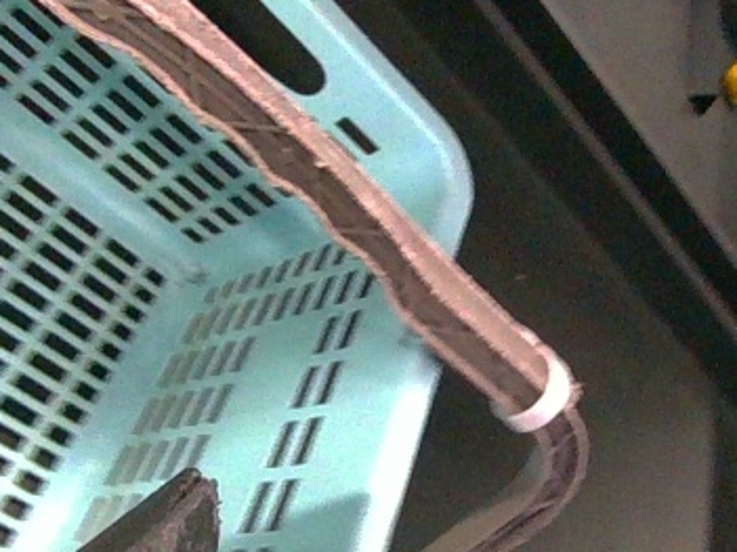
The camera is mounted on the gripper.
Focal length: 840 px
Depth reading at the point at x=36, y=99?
Approximately 47.4 cm
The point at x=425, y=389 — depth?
Approximately 34.6 cm
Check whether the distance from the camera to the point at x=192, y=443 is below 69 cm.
Yep
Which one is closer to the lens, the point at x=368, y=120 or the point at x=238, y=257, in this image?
The point at x=368, y=120
